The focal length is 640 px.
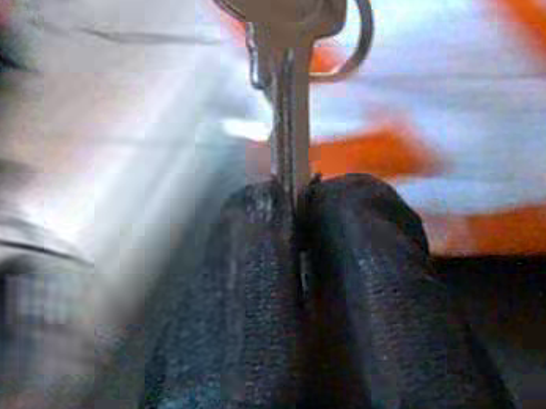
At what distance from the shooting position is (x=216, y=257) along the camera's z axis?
7.5cm

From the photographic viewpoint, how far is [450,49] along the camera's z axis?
0.790ft

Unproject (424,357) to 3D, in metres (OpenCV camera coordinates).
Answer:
(0.014, 0.014, 0.062)

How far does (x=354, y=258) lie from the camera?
7.4 centimetres

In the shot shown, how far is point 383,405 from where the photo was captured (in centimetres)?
6.1

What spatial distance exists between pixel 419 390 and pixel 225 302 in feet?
0.068

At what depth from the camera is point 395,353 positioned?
0.063 metres

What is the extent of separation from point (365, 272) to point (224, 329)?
0.056ft

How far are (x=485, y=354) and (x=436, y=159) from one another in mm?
226

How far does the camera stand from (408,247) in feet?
0.251

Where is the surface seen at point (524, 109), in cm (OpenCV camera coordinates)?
(9.8, -3.8, 25.0)

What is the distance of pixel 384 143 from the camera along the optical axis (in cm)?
28.7

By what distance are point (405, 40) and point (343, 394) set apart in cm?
20.2

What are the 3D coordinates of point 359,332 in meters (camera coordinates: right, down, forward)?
(0.009, 0.013, 0.066)

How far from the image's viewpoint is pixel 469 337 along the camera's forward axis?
0.218 feet

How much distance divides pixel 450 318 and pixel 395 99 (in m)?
0.211

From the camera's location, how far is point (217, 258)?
7.5cm
